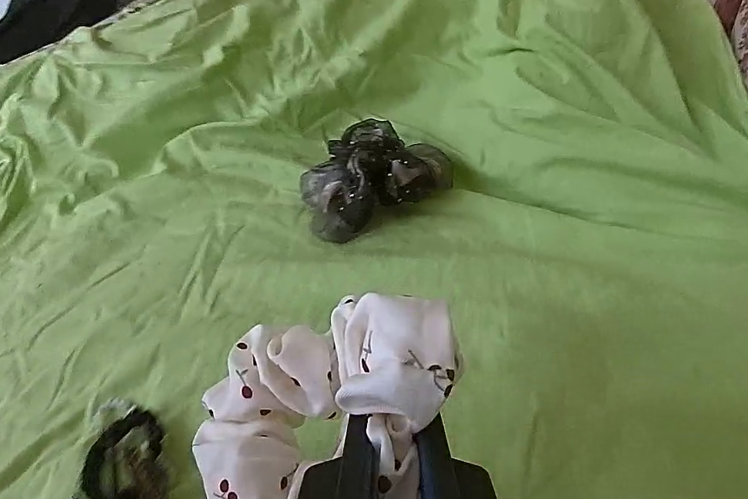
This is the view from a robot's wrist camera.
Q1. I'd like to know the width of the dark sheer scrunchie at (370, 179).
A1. 100 millimeters

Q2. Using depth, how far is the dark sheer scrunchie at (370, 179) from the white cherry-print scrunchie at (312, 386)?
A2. 212 millimeters

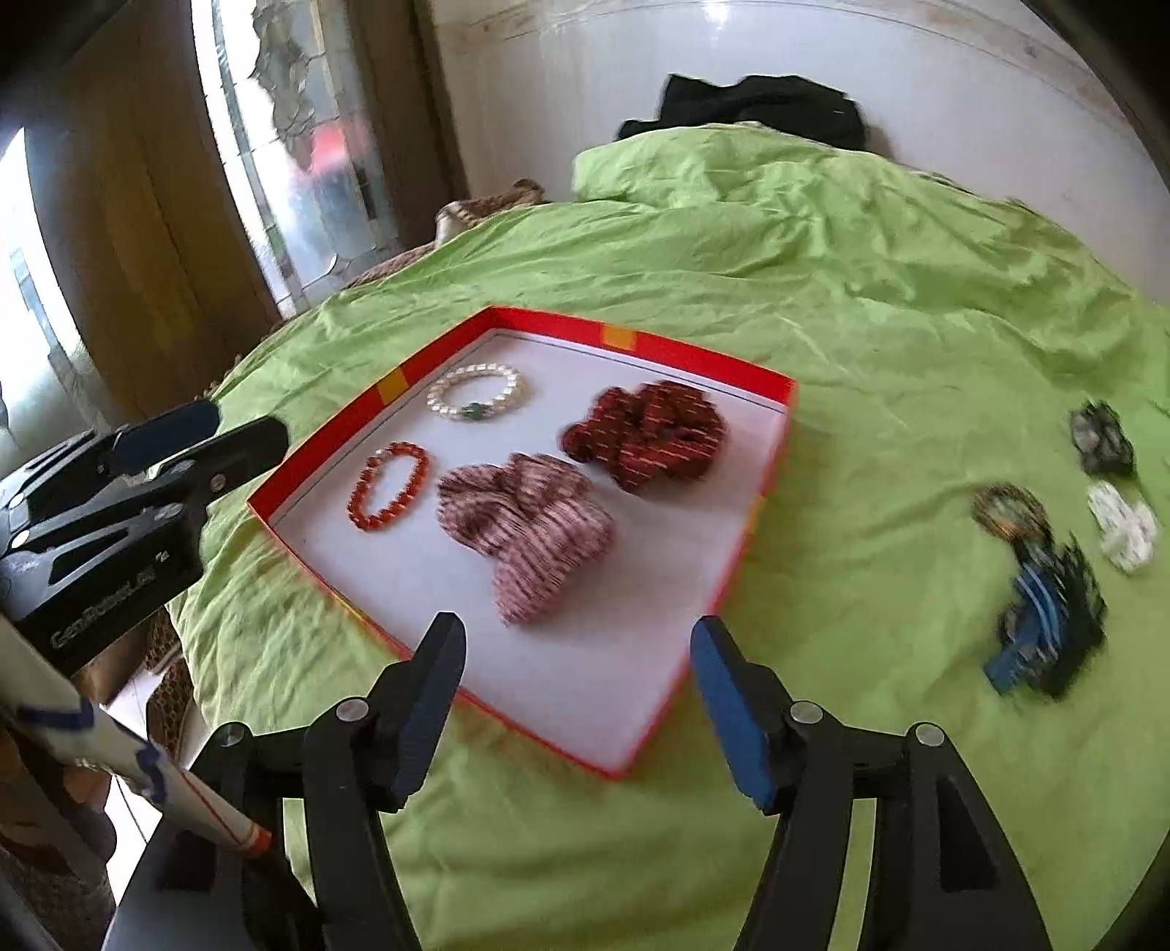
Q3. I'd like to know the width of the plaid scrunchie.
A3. 64 millimeters

